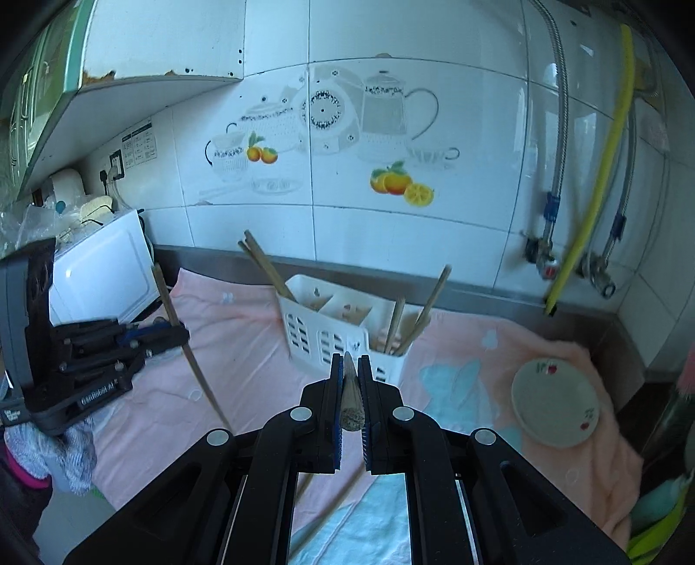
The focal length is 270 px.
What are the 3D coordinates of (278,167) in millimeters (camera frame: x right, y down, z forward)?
(-118, -220, 414)

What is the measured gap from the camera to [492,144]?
0.30 meters

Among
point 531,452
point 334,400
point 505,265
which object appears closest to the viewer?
point 334,400

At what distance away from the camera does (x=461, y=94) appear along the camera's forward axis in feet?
0.89

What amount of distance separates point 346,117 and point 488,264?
12.93 inches

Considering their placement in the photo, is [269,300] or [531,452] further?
[269,300]

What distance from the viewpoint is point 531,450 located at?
10.97 inches

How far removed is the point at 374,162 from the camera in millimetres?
370

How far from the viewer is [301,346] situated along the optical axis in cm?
40.4

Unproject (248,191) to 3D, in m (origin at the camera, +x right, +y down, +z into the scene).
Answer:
(-0.186, -0.197, 0.455)

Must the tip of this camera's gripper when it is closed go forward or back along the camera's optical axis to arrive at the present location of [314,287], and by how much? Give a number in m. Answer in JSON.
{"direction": "forward", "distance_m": 0.275}

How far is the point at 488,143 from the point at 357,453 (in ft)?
1.53

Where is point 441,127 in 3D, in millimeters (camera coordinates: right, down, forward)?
(136, -240, 309)

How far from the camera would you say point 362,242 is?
17.88 inches

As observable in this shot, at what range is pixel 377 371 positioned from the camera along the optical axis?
347 millimetres

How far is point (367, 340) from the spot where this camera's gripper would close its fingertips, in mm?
190

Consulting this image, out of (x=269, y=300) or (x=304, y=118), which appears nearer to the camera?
(x=304, y=118)

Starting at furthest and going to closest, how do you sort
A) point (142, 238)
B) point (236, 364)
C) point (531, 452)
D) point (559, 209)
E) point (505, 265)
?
1. point (142, 238)
2. point (236, 364)
3. point (505, 265)
4. point (559, 209)
5. point (531, 452)

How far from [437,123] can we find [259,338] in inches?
18.67

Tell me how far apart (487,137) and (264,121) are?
0.35m

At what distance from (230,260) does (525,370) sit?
619 millimetres

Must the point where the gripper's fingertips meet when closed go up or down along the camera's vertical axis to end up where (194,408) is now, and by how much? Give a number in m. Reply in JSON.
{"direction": "down", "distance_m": 0.146}

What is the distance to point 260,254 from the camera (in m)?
0.34

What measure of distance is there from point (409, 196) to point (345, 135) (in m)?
0.14

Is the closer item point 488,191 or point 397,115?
point 397,115

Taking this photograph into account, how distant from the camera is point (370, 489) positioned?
271 millimetres

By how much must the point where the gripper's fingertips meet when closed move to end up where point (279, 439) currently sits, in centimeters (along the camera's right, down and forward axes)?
(-1.9, 0.1, -6.7)
